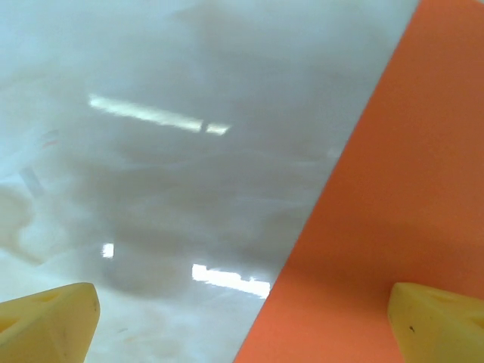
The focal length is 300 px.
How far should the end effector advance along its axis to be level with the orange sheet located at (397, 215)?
0.2 inches.
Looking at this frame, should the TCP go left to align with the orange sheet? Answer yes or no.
No.
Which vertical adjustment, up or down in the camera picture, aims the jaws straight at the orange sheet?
Up.
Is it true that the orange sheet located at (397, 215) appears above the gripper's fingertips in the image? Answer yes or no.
Yes.
